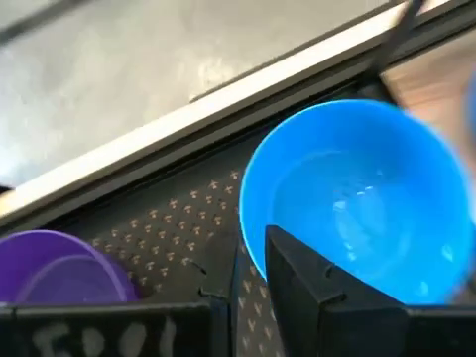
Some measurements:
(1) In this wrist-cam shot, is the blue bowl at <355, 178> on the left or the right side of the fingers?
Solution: Right.
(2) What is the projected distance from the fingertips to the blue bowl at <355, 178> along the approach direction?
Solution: About 4.1 in.
